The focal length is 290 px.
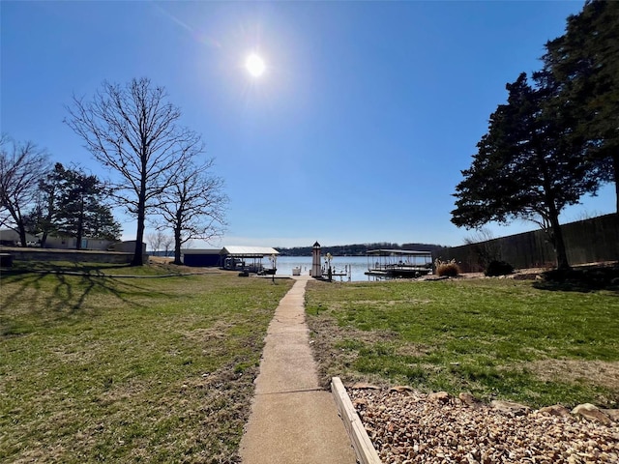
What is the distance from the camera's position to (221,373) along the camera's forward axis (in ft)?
12.4

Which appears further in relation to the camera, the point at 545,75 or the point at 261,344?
the point at 545,75

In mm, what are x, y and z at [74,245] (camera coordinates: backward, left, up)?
(-40031, 31864, -1774)

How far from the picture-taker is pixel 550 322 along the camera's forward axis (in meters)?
5.76

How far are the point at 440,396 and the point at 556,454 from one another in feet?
3.26

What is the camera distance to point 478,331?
5.39 metres

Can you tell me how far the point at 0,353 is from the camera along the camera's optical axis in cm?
466

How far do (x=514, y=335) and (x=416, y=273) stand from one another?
21.4 metres

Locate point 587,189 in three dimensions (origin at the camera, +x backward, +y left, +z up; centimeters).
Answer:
(-1191, -1124, 170)

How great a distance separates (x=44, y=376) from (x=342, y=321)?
4.98 m

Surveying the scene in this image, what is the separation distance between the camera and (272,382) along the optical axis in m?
3.54

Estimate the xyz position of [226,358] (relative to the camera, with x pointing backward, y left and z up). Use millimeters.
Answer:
(-4348, 1220, -1862)

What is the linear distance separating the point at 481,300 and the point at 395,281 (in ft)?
25.8

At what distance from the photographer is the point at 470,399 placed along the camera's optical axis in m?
2.89

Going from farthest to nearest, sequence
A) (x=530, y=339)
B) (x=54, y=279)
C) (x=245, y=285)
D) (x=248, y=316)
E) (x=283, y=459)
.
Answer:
(x=245, y=285) > (x=54, y=279) > (x=248, y=316) > (x=530, y=339) > (x=283, y=459)

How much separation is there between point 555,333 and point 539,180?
9.43m

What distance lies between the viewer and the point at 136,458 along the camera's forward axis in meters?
2.23

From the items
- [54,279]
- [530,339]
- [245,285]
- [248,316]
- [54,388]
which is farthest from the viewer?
[245,285]

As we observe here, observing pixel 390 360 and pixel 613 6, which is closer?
pixel 390 360

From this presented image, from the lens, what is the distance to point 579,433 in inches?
88.1

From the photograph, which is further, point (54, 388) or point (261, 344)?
point (261, 344)

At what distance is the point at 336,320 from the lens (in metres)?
6.70

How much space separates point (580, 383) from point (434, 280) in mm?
12135
